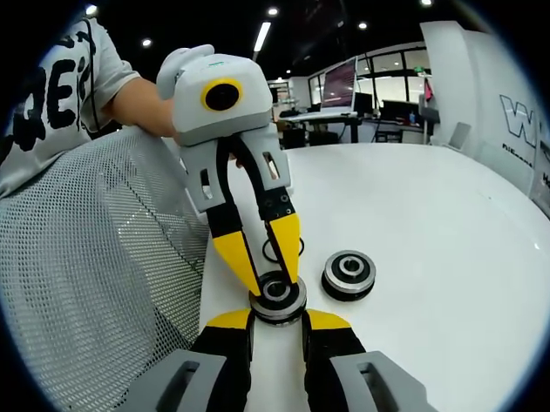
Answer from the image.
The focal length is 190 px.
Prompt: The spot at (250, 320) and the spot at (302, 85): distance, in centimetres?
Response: Roughly 524 centimetres in a straight line.

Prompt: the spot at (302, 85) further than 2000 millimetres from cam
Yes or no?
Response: yes

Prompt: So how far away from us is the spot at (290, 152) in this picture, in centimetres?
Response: That's 53 centimetres.

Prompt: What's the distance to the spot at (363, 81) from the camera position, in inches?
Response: Its depth is about 117 inches.

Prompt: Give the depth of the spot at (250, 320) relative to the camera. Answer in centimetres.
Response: It's 9 centimetres away.

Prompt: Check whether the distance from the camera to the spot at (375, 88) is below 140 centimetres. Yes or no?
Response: no

